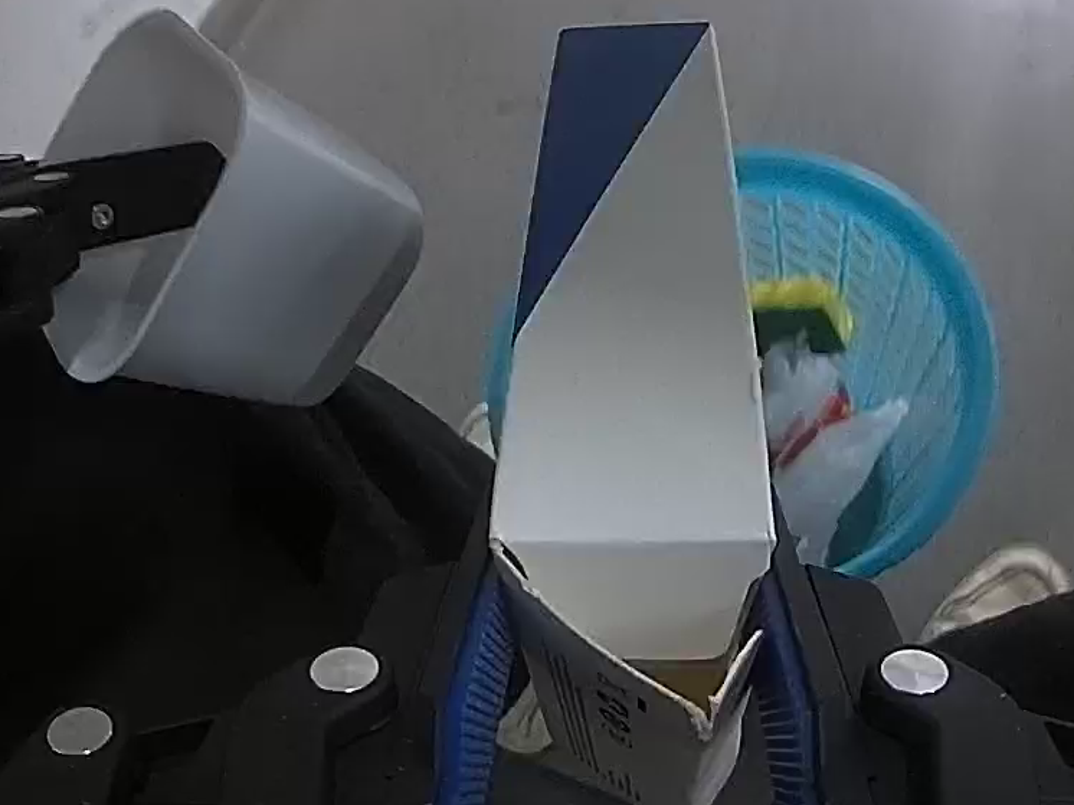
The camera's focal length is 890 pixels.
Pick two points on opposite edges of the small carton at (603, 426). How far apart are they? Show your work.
True size ≈ 3.5 cm
Opposite edges: (504, 426), (763, 426)
Size in the image = 763 − 504 = 259 px
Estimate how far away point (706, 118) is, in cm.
15.3
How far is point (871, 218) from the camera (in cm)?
47.2
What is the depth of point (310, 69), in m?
0.955
